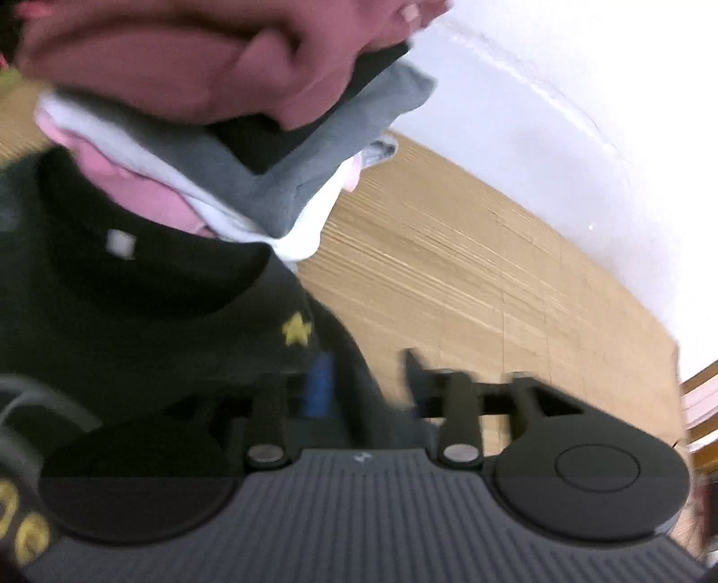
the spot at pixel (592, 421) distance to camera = 0.06 meters.
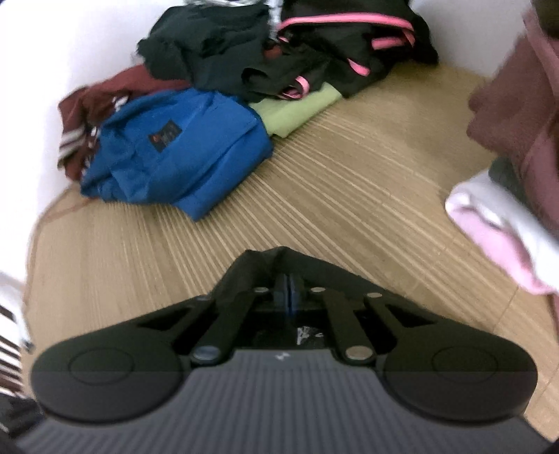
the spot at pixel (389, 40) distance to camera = 0.25 meters.
